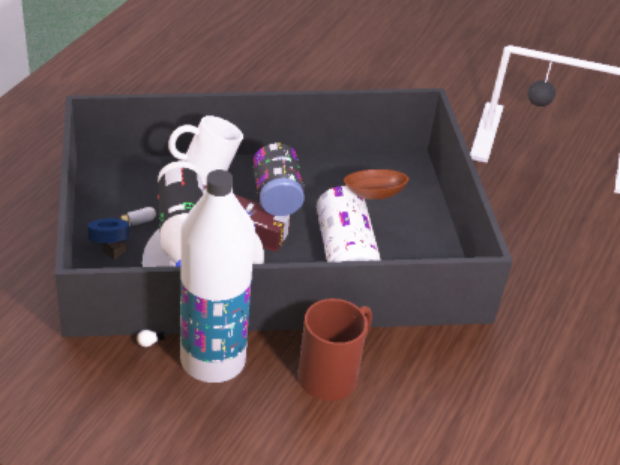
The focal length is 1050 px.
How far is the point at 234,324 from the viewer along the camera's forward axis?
1.303 meters

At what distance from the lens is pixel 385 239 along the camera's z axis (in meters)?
1.599

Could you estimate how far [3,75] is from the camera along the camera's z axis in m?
2.792

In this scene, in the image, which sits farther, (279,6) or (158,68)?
(279,6)

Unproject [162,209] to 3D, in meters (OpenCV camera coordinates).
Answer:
(-0.207, -0.033, 1.461)

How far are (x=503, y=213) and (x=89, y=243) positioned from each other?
2.114ft

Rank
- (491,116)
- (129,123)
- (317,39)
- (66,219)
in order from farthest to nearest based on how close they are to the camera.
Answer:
(317,39) > (491,116) > (129,123) > (66,219)

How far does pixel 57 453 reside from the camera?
125.7 centimetres

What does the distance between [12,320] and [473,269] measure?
0.629 metres

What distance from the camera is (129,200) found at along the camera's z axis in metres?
1.616

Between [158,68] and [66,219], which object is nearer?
[66,219]

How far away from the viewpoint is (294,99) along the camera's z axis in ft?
5.467

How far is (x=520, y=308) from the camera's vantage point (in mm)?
1519

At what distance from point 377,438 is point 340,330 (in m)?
0.149

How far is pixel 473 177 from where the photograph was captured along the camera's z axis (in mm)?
1538

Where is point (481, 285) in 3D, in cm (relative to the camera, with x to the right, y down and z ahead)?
(22.8, 7.2, 143.6)

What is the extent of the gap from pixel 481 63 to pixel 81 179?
0.795 metres
